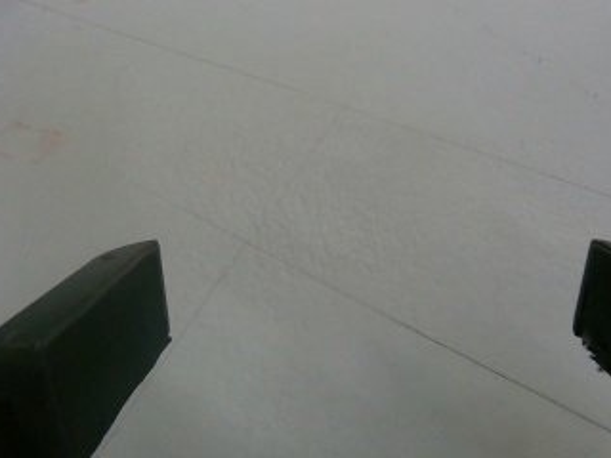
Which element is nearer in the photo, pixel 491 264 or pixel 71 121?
pixel 491 264

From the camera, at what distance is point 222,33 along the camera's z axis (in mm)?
280

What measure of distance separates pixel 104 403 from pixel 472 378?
0.132m

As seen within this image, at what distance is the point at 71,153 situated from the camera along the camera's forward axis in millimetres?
252

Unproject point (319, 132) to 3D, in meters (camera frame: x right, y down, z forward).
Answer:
(0.008, -0.052, 0.224)

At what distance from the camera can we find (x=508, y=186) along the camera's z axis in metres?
0.188

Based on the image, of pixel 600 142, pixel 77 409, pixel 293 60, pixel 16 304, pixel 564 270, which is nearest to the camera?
pixel 77 409

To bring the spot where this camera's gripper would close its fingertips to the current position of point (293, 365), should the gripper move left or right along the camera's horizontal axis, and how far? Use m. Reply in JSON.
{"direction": "left", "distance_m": 0.021}

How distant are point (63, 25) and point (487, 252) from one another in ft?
1.106

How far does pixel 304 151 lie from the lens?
22.0cm

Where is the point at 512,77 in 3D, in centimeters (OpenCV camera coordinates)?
(11.2, -8.2, 21.6)

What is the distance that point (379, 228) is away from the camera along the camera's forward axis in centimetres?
19.1

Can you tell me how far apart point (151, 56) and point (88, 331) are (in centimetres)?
26.2

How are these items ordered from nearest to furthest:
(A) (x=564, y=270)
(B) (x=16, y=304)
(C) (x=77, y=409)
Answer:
(C) (x=77, y=409) → (A) (x=564, y=270) → (B) (x=16, y=304)

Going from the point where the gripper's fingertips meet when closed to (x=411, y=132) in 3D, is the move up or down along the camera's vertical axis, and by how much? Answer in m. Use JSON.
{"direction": "up", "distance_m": 0.056}

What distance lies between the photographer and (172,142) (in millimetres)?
241

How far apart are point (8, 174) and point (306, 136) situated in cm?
17.9

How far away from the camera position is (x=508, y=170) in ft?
0.627

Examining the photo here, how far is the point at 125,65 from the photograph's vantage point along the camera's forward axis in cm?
28.2

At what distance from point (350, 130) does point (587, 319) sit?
15.7 centimetres

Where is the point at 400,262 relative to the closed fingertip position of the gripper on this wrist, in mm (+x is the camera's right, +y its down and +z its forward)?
(26, 8, 70)

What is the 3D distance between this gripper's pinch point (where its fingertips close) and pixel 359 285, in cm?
7.1

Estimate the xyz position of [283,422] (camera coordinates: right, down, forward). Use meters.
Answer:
(-0.008, 0.075, 0.161)

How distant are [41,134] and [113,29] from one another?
0.097 m

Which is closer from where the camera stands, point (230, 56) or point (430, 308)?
point (430, 308)

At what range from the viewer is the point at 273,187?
8.37 inches

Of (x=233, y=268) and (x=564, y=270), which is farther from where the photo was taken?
(x=233, y=268)
